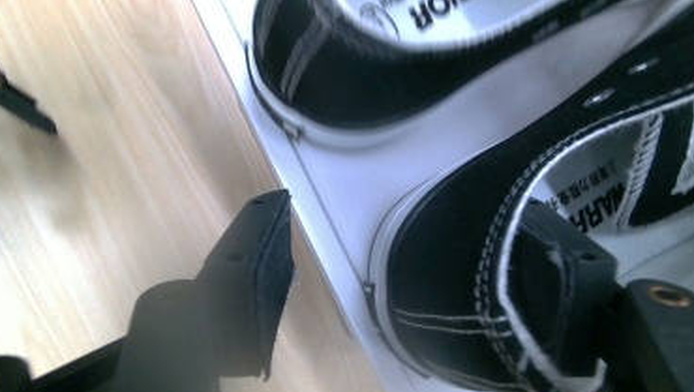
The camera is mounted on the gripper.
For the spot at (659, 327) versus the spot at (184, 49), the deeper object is the spot at (184, 49).
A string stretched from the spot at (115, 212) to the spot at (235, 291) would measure 281 millimeters.
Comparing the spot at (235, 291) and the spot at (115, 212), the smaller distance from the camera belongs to the spot at (235, 291).
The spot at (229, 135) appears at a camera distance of 324 millimeters.
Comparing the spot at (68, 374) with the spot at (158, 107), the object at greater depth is the spot at (158, 107).
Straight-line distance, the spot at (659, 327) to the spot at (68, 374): 92 millimeters.
